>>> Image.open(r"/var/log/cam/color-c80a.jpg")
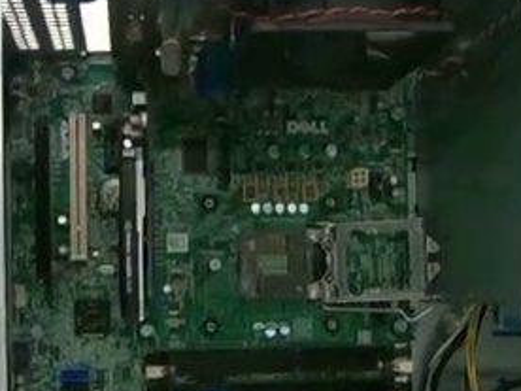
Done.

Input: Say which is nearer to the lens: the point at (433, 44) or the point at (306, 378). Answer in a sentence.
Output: The point at (433, 44) is closer.
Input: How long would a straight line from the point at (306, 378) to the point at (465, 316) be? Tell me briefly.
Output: roughly 10.5 centimeters
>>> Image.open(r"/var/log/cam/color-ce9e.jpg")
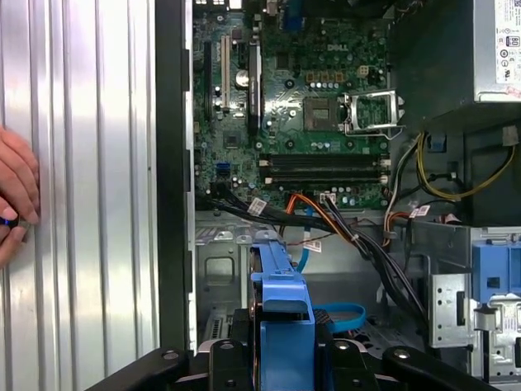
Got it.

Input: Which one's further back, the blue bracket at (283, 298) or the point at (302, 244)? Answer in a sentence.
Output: That's the point at (302, 244).
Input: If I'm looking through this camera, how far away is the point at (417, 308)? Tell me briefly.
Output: 30.5 centimeters.
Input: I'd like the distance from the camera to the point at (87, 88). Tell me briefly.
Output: Close to 40.7 centimeters.
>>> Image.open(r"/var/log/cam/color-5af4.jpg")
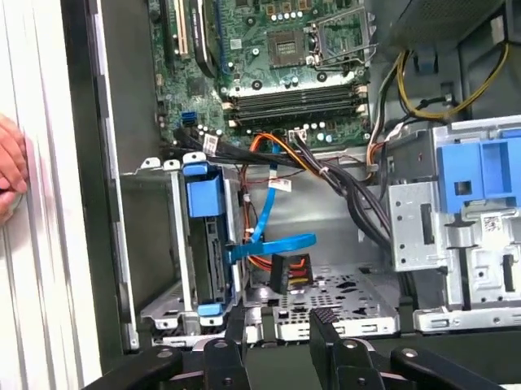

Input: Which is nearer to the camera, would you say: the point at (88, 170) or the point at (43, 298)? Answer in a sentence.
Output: The point at (88, 170) is in front.
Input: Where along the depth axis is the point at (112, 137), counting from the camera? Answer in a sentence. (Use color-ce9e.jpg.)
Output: The camera is 40.9 centimeters from the point at (112, 137).
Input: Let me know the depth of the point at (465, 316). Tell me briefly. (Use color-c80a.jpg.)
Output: 46.9 centimeters from the camera.
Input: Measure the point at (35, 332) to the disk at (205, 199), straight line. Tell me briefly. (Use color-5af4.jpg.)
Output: Just about 36.4 centimeters.
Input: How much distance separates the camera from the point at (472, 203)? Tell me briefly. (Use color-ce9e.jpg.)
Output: Maybe 41.3 centimeters.
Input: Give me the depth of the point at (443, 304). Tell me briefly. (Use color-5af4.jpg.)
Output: Estimated at 22.9 centimeters.
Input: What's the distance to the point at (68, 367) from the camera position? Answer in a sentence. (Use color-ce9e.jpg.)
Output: I'd say 40.3 centimeters.
